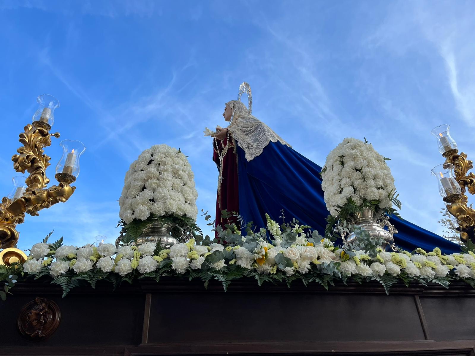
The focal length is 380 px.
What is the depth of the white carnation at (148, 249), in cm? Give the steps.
Endpoints: (137, 248), (155, 248)
Actual span ≈ 9.4 cm
Span in pixels = 155 - 137 = 18 px
Depth = focal length × actual span / span in pixels = 380 × 9.4 / 18 = 198.4 cm
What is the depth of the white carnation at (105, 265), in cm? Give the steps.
Endpoints: (96, 264), (114, 264)
Actual span ≈ 8.6 cm
Span in pixels = 114 - 96 = 18 px
Depth = focal length × actual span / span in pixels = 380 × 8.6 / 18 = 181.6 cm
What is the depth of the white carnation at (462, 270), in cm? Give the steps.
Endpoints: (454, 270), (470, 270)
Actual span ≈ 8.8 cm
Span in pixels = 470 - 454 = 16 px
Depth = focal length × actual span / span in pixels = 380 × 8.8 / 16 = 209.0 cm
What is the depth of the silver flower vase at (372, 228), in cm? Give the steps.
Endpoints: (346, 238), (393, 244)
Actual span ≈ 33.2 cm
Span in pixels = √((393 - 346)² + (244 - 238)²) = 47 px
Depth = focal length × actual span / span in pixels = 380 × 33.2 / 47 = 268.4 cm
